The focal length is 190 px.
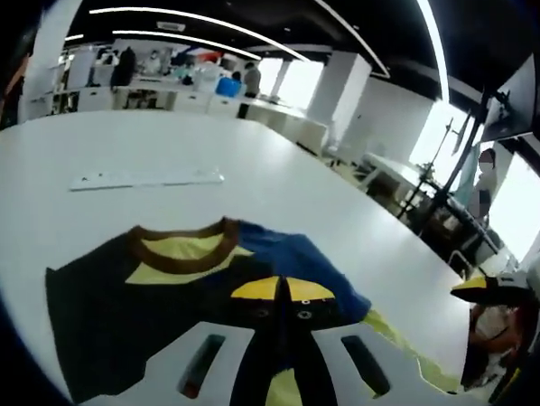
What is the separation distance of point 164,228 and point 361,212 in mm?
427

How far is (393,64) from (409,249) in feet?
15.13

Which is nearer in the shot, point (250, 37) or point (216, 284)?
point (216, 284)

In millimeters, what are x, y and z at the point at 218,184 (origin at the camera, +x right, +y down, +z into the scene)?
(-94, -34, 339)

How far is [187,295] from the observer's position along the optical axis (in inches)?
5.93

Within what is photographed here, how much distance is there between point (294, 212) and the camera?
34.0 centimetres

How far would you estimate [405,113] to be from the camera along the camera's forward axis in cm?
331.0

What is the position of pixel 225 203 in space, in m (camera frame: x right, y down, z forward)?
(-0.070, 0.002, 0.297)

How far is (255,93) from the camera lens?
154.53 inches

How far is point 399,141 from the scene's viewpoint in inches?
138.78

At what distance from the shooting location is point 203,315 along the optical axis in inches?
5.50

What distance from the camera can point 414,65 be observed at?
2207mm

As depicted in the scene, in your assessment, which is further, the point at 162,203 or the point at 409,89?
the point at 409,89

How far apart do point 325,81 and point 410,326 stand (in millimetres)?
4737

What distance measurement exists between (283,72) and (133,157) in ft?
20.45

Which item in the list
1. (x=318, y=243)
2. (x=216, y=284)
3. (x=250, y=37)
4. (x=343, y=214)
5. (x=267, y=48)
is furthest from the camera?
(x=267, y=48)

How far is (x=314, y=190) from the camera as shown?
1.495 feet

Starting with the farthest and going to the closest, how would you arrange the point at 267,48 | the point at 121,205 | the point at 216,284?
the point at 267,48
the point at 121,205
the point at 216,284

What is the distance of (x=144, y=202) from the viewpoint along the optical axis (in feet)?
0.76

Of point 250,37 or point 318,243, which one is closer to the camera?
point 318,243

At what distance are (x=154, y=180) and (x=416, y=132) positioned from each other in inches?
188.74

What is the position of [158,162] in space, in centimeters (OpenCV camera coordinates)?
(-22.3, -7.9, 32.9)

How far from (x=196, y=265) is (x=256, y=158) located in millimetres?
374
